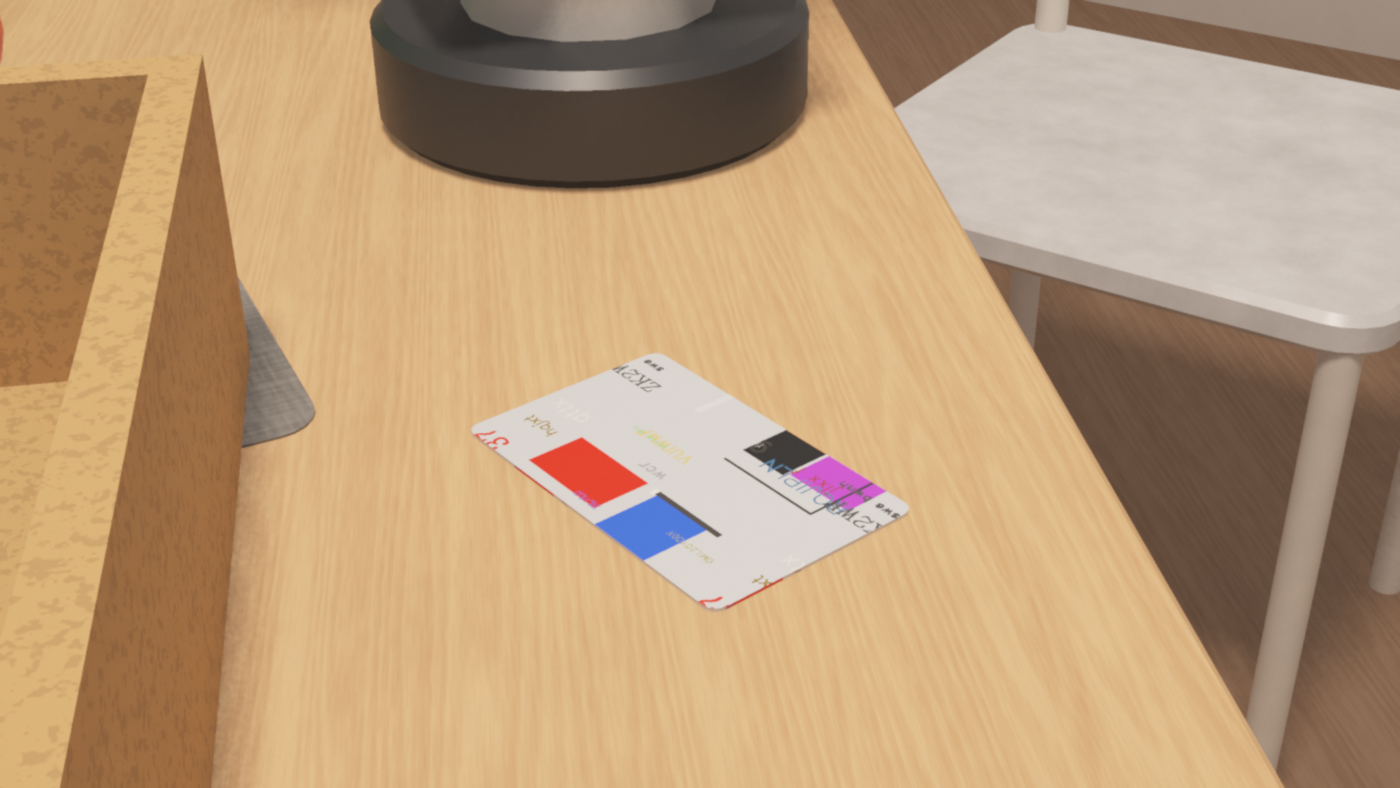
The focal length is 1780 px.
- 3D dist the spot at (688, 738) to the card @ (689, 479): 8.0 cm
- depth of the card @ (689, 479): 37.6 cm
- depth excess of the spot at (1394, 381) over the spot at (0, 545): 159.6 cm
- the spot at (16, 321) vs the spot at (812, 44) farther: the spot at (812, 44)
- sensor-to-spot at (524, 587) distance: 34.6 cm
- more remote of the spot at (7, 197) and the spot at (688, 738): the spot at (7, 197)
- direct distance the spot at (1394, 381)–the spot at (7, 197): 181.1 cm
